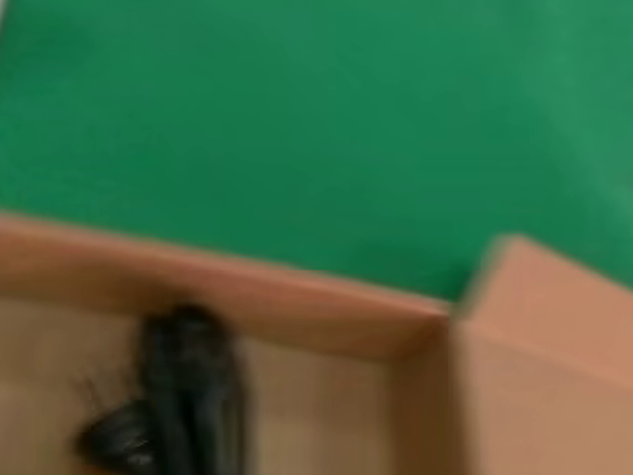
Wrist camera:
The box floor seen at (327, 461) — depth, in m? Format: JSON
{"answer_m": 0.315}
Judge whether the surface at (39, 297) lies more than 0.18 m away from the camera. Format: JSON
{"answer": true}
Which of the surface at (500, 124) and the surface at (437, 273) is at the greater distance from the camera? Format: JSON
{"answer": "surface at (500, 124)"}
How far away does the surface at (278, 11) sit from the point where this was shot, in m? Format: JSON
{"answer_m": 0.411}
